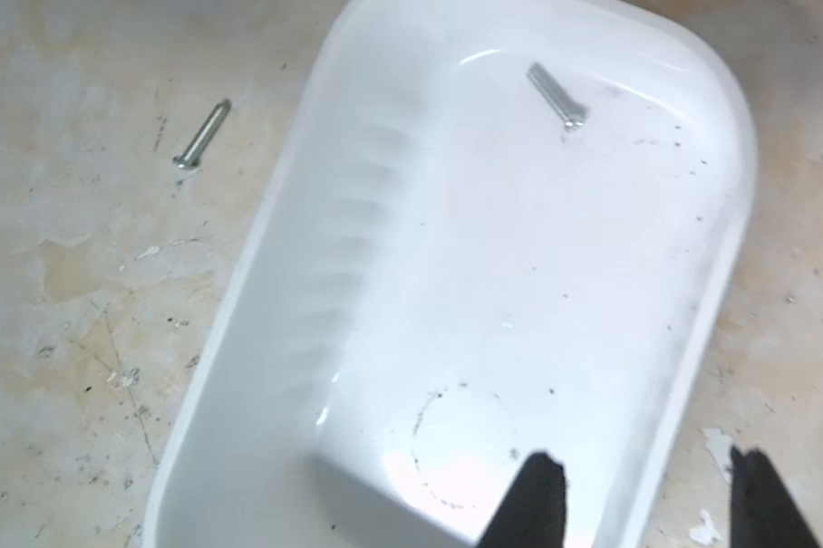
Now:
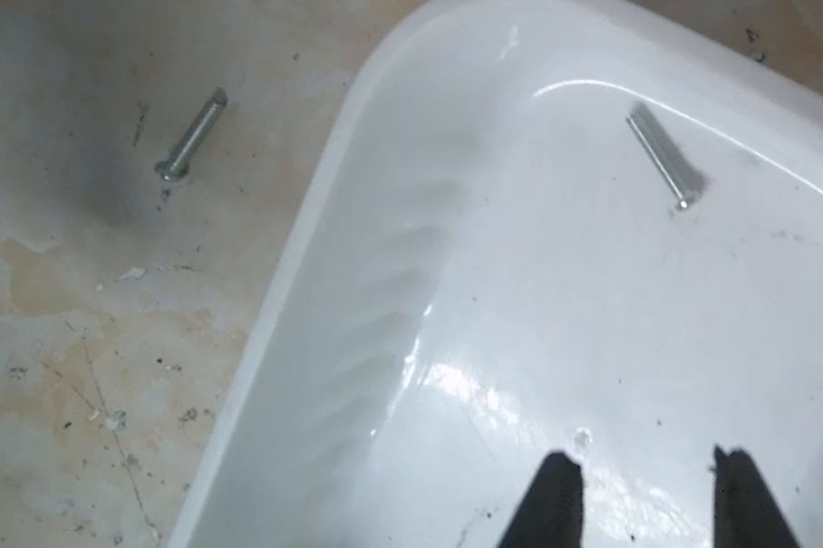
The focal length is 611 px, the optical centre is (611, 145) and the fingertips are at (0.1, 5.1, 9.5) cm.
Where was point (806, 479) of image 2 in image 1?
[673, 316]
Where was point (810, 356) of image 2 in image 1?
[667, 226]
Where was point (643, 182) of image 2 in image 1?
[541, 118]
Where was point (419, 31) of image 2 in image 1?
out of view
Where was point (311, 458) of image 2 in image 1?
[290, 368]
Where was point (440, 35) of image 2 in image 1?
[387, 0]
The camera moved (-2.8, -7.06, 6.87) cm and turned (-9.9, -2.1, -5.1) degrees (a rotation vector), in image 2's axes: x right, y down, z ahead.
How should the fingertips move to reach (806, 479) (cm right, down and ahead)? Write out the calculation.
In image 1: (673, 316)
Lens distortion: small
Without the rotation = (673, 316) rotated by (9.9, 2.1, 5.1) degrees = (683, 213)
Parallax in y = 213 - 479 = -266 px
Pixels from centre = 213 - 145 = 68 px
Depth = (focal length × move down - pixels from centre × move ahead) / parallax = (611 × (-7.06) - 68 × 6.87) / (-266) = (-4313.66 - 467.16) / (-266) = -4780.82 / (-266) = 18.0 cm
Right of the camera ≈ 5.7 cm
Down from the camera ≈ 9.2 cm
From the fingertips = (right, down, depth) - fingertips = (5.7, 9.2, 18.0) - (0.1, 5.1, 9.5) = (5.6, 4.1, 8.5) cm
Between the fingers? no
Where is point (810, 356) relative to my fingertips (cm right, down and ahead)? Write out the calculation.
In image 1: (667, 226)
Lens distortion: small
Without the rotation = (667, 226) rotated by (9.9, 2.1, 5.1) degrees = (686, 126)
Parallax in y = 126 - 356 = -230 px
Pixels from centre = 126 - 145 = -19 px
Depth = (focal length × move down - pixels from centre × move ahead) / parallax = (611 × (-7.06) - (-19) × 6.87) / (-230) = (-4313.66 - (-130.53)) / (-230) = -4183.13 / (-230) = 18.2 cm
Right of the camera ≈ 5.9 cm
Down from the camera ≈ 5.9 cm
From the fingertips = (right, down, depth) - fingertips = (5.9, 5.9, 18.2) - (0.1, 5.1, 9.5) = (5.8, 0.8, 8.7) cm
Between the fingers? no
